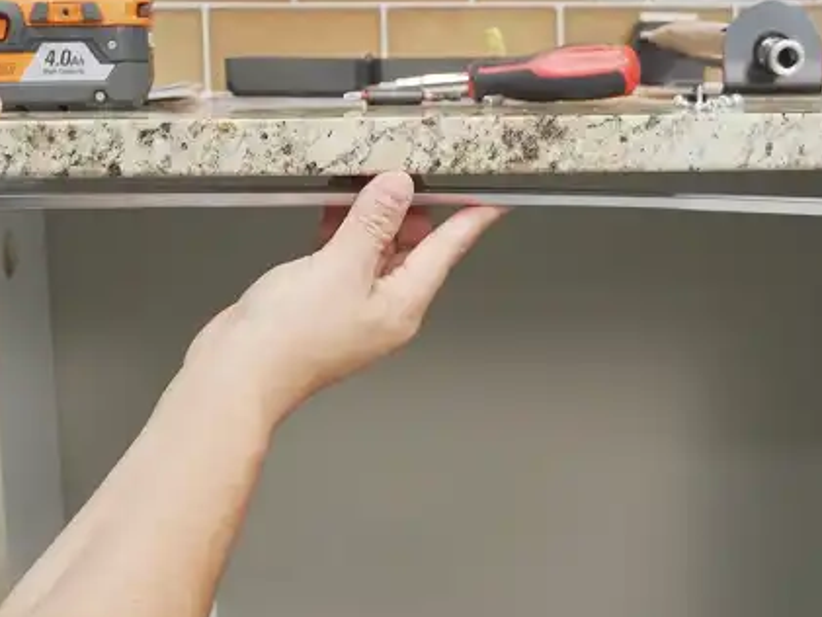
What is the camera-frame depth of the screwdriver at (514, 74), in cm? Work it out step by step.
Edges: (355, 93), (639, 81)
Physical size parallel to the image plane ≈ 13.5 cm
Size in pixels = √((639 - 355)² + (93 - 81)²) = 284 px
Focal length ≈ 1370 px
Depth = focal length · physical size / size in pixels = 1370 · 13.5 / 284 = 65.1 cm
